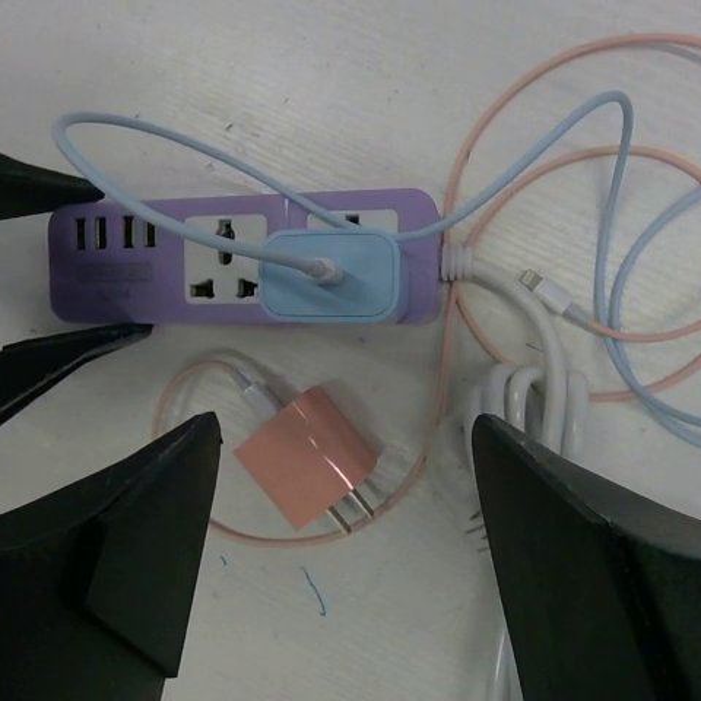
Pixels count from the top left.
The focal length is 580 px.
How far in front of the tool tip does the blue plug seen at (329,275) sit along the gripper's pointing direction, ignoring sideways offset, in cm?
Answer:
4.2 cm
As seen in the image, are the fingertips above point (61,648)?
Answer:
yes
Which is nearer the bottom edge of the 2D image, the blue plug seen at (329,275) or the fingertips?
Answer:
the fingertips
